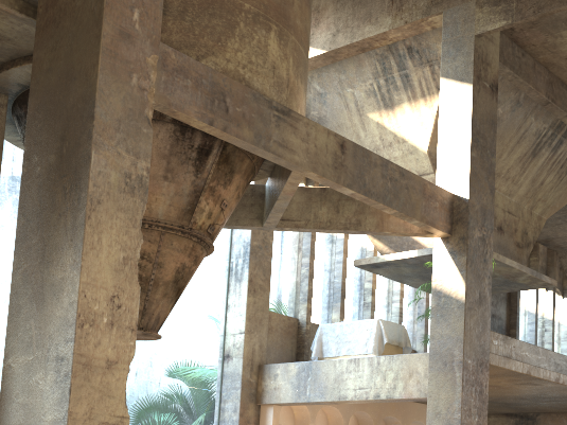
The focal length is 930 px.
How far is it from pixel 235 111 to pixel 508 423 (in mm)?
12404

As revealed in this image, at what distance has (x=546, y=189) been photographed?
1911cm

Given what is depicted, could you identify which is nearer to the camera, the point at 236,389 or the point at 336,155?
the point at 336,155

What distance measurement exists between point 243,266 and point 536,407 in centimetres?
706

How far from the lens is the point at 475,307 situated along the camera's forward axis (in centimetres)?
1359

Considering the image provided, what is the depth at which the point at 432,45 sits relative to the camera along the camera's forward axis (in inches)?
626

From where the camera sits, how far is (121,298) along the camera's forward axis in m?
8.26

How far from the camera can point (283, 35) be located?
11979mm

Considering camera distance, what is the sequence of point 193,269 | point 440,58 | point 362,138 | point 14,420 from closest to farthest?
point 14,420
point 193,269
point 440,58
point 362,138

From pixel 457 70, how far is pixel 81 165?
25.9 feet

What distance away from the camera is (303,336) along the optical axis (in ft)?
57.3

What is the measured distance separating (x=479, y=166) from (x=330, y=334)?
165 inches

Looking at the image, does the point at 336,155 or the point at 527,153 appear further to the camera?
the point at 527,153

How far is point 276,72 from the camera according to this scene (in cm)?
1174

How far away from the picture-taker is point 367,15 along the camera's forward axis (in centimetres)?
1637

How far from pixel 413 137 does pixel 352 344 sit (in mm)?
3807

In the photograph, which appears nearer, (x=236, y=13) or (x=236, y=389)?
(x=236, y=13)

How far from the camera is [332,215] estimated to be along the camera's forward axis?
14129mm

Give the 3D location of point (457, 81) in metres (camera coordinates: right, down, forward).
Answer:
(2.66, -1.98, 14.65)

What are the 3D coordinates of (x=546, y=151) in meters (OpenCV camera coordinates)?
(5.15, -1.21, 18.44)

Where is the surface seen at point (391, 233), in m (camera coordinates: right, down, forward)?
(1.61, 0.31, 14.02)

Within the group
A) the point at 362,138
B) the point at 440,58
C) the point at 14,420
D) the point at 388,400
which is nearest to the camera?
the point at 14,420

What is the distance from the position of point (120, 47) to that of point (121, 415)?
3.25 m
